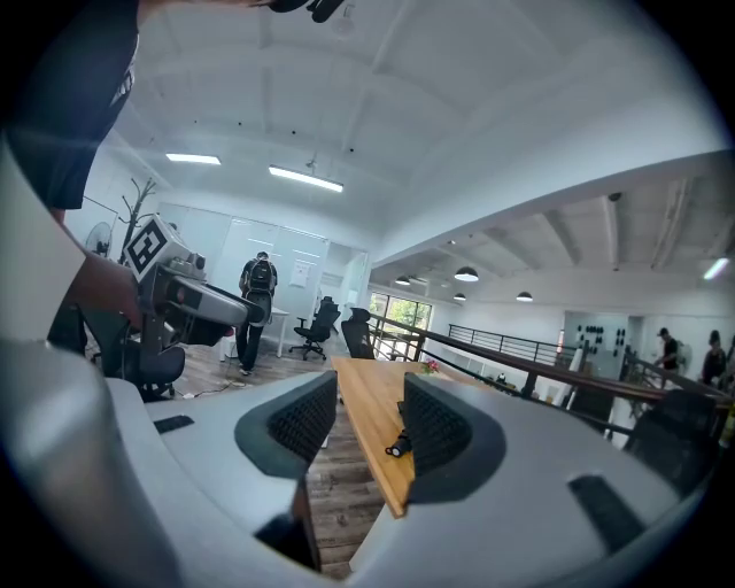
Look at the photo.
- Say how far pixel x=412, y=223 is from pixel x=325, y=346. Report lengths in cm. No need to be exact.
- 311 cm
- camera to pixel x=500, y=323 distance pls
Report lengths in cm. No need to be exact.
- 560 cm
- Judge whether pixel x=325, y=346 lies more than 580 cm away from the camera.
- no
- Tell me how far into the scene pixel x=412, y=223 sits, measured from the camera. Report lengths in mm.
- 2702 mm
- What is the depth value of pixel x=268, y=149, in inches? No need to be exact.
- 98 in
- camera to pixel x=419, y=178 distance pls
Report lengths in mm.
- 2729 mm
